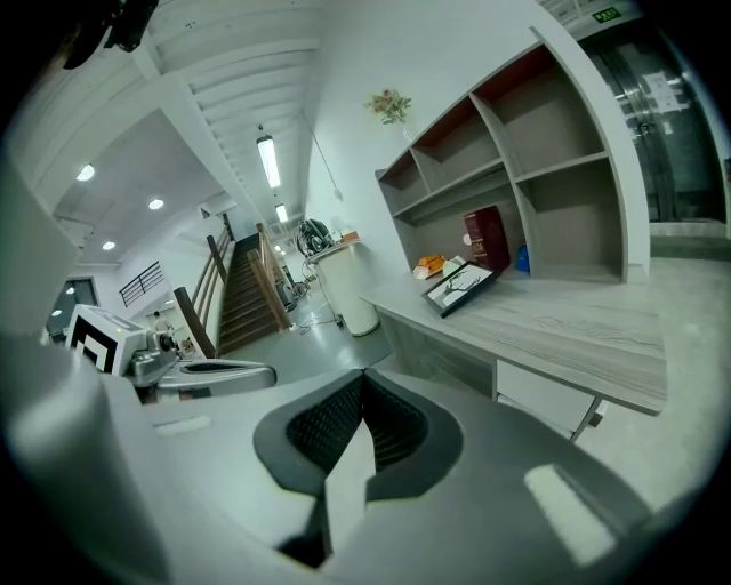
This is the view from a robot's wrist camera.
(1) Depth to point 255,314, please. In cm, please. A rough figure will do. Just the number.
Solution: 234
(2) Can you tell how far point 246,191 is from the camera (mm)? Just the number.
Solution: 2480
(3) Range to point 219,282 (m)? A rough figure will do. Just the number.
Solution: 2.69
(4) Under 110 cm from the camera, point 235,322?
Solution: No.
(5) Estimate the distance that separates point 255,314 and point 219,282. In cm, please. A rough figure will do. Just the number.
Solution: 123
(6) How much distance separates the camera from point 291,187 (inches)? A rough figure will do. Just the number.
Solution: 116
